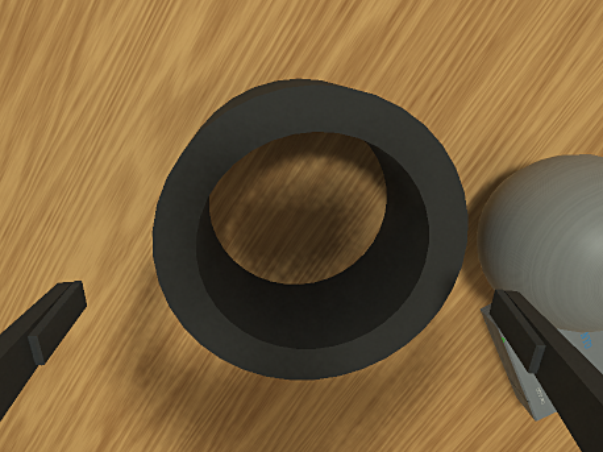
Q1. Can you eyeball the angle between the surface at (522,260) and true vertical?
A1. about 27°

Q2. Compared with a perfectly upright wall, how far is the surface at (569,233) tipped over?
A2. about 41°

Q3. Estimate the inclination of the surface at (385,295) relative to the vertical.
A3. about 0°

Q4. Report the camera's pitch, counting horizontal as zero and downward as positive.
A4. about 68°

